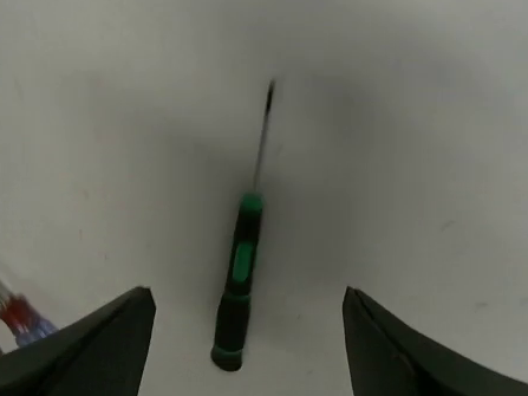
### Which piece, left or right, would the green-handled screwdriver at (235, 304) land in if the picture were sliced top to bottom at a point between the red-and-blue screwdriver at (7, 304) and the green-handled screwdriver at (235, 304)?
right

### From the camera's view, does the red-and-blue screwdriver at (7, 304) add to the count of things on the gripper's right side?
no

